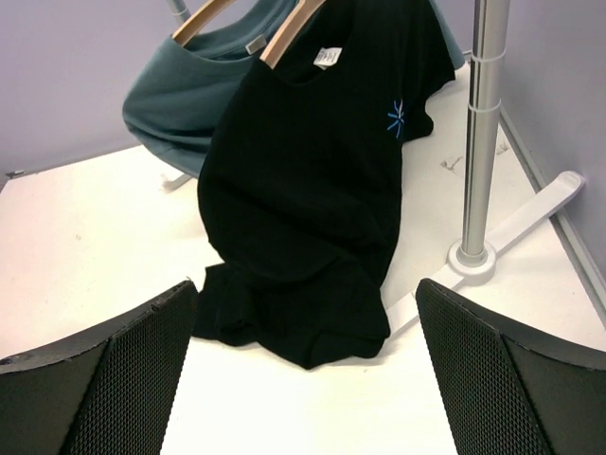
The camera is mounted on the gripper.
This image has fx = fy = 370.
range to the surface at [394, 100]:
47.6cm
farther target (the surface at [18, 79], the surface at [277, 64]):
the surface at [18, 79]
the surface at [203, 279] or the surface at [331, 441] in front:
the surface at [331, 441]
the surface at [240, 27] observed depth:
45.0cm
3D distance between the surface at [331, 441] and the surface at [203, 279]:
30.8cm
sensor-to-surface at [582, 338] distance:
40.7cm
